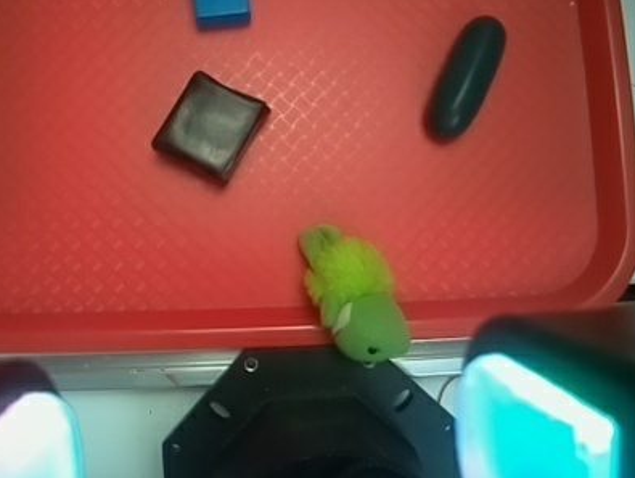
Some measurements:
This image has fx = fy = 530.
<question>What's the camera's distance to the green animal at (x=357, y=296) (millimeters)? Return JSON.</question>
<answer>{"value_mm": 257}</answer>
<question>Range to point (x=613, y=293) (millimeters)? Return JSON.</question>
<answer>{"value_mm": 293}</answer>
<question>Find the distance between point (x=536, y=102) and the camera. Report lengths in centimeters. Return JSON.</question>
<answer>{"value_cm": 30.3}</answer>
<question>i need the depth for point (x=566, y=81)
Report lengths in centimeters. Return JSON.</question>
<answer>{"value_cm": 30.5}</answer>
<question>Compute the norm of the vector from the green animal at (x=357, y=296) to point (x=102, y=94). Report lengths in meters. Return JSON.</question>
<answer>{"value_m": 0.176}</answer>
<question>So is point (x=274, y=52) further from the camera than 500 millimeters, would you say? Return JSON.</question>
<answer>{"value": false}</answer>
